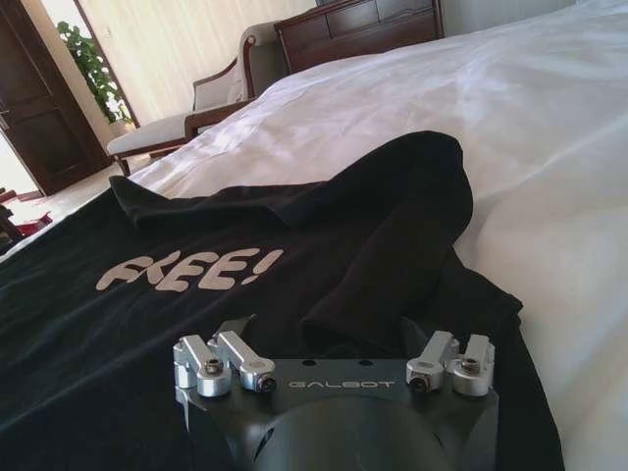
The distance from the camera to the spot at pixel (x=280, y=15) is 323 centimeters.
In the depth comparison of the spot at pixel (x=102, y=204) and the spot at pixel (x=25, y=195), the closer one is the spot at pixel (x=102, y=204).
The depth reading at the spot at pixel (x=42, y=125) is 422 centimeters.
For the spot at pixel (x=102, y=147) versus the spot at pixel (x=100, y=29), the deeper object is the spot at pixel (x=102, y=147).
